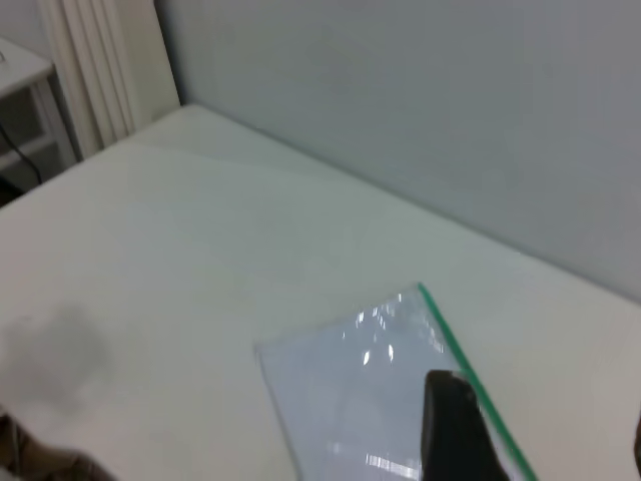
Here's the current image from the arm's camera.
Input: Range to the white ribbed panel @ (101, 70) in metres?
Output: About 1.041 m
Input: How far is the bag @ (342, 401) from me, looking through this camera in metres?
Output: About 0.661 m
Input: Which one is deeper in the image, the grey wall @ (421, 110) or pixel (496, 356)?
Output: The grey wall @ (421, 110)
Input: What depth does the camera see pixel (632, 228) at in metres?
Output: About 0.703 m
Input: Pixel (473, 260) is how far from the camera in metres?
Output: About 0.802 m
Input: Please report the distance between the lens and pixel (217, 74). Report lengths in metres.
Output: About 1.046 m
Input: Range to pixel (396, 464) in metres?
Output: About 0.608 m
